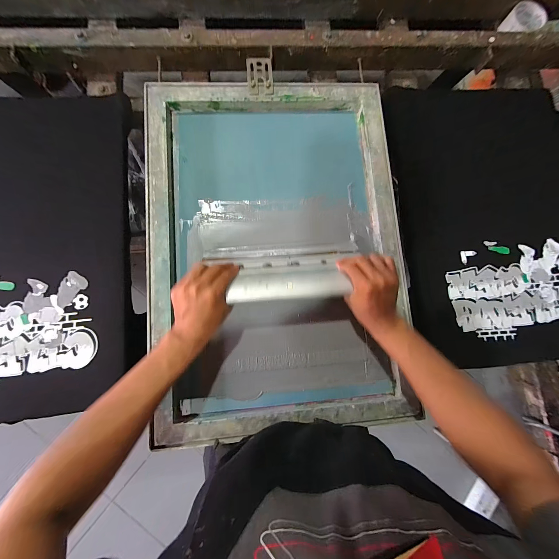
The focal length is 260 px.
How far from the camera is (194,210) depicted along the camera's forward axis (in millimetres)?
506

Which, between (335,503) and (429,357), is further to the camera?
(429,357)

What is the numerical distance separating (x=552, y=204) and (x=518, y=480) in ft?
1.858

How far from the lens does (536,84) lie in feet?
2.194

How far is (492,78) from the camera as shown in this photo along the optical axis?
691 mm

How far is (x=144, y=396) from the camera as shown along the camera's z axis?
335 millimetres

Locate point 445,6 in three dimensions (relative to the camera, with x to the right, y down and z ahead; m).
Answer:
(0.415, -0.682, 0.642)

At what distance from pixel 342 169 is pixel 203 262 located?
0.350 metres

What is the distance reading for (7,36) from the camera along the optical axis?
1.619 ft

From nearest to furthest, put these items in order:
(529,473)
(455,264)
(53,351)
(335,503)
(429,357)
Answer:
(335,503) → (529,473) → (429,357) → (53,351) → (455,264)

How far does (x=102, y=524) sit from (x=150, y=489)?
23.1 centimetres

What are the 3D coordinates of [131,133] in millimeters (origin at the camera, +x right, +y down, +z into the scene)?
(-329, -327, 573)

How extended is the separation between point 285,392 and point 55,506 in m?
0.321

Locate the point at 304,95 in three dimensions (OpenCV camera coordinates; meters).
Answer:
(0.052, -0.385, 0.537)

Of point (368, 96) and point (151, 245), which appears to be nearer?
point (151, 245)

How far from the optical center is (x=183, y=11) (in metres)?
0.581

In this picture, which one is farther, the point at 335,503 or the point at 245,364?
the point at 245,364

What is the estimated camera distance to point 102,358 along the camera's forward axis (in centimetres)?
46.3

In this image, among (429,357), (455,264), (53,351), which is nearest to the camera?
(429,357)

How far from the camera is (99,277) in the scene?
0.479 metres

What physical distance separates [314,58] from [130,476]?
1937 mm

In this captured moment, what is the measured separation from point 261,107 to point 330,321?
466 mm

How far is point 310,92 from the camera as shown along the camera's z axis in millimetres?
541
